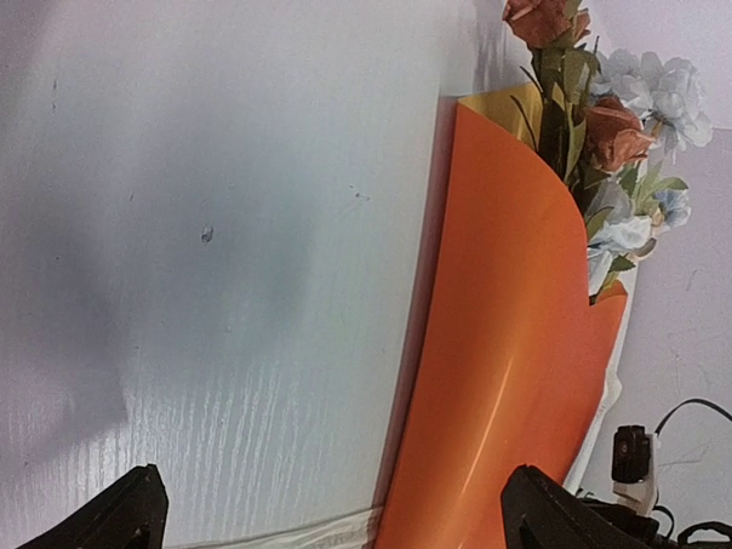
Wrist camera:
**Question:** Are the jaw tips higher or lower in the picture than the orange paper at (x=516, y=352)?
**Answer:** lower

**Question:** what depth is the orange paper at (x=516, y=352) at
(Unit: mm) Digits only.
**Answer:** 170

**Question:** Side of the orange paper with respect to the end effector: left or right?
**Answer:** right

